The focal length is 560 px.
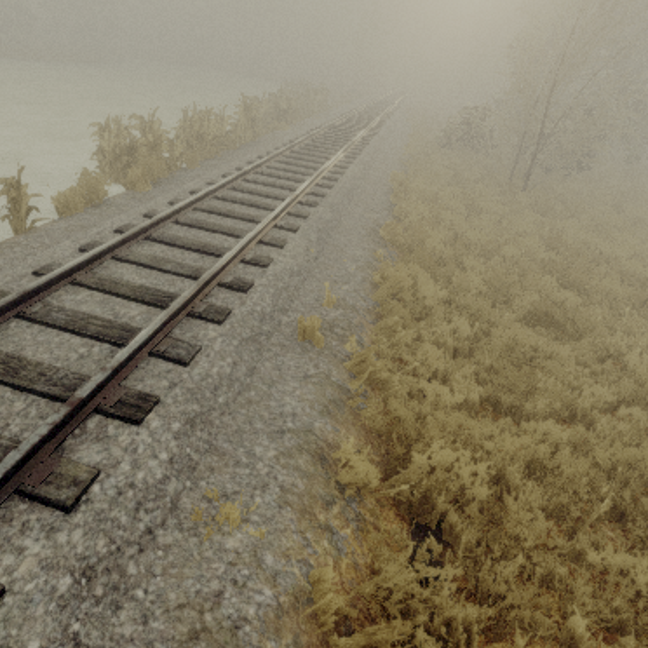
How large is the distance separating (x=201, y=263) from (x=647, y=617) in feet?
19.5

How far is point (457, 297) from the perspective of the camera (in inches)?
369

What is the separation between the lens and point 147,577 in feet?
11.9

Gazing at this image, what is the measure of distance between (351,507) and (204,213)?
261 inches

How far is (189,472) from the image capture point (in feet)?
14.6

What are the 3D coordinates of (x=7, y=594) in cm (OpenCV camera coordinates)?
(-179, 151, 314)

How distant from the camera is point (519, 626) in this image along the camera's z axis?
4.62 metres

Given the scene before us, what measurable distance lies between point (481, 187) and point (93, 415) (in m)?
15.6

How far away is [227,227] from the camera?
30.5ft

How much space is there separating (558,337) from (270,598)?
700 centimetres

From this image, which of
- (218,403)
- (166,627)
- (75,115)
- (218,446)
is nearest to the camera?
(166,627)

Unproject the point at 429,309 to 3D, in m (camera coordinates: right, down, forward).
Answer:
(1.57, -0.28, 8.88)

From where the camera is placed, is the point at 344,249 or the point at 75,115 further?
the point at 75,115

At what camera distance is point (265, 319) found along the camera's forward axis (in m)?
6.85

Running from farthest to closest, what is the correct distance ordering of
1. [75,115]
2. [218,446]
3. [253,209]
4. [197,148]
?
[75,115], [197,148], [253,209], [218,446]

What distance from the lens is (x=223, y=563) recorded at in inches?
151

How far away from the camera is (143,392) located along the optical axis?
192 inches

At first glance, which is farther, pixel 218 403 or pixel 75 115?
pixel 75 115

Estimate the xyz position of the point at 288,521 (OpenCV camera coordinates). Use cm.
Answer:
(-29, 143, 433)

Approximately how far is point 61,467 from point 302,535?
1.81 meters

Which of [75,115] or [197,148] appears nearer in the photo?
[197,148]

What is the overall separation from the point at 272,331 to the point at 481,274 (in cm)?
474

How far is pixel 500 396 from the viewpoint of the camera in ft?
23.5
